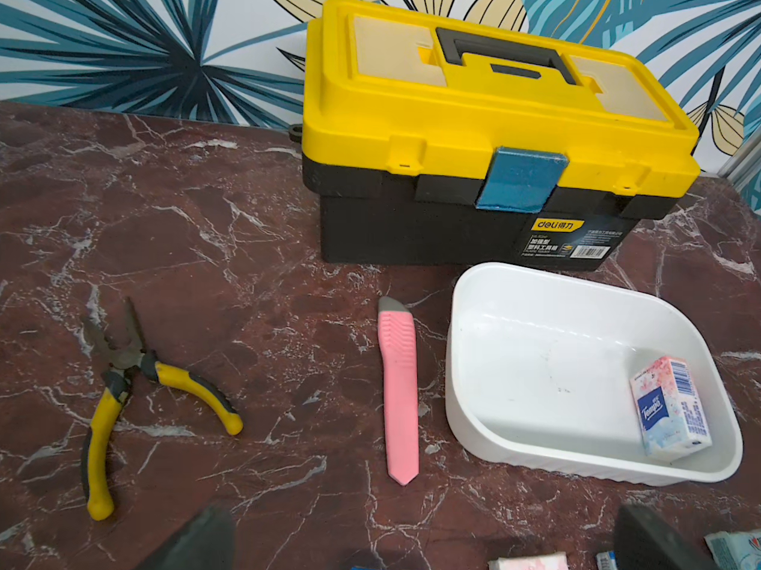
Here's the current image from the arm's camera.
The along-axis distance from the fingertips to the pliers located at x=127, y=372 works out to 18.6cm.
Counting only the direction the gripper points, the pink knife located at x=400, y=390 is ahead of the jaw tips by 20.9cm.
The along-axis distance from the fingertips to the white tub located at x=533, y=372 works out to 25.5cm.
To center on the pink knife located at x=400, y=390, the arm must translate left.
The pliers located at x=127, y=372 lies to the gripper's left.
The horizontal offset in the image from the tool tip to the pink pack located at x=670, y=410 is 21.6cm to the right.
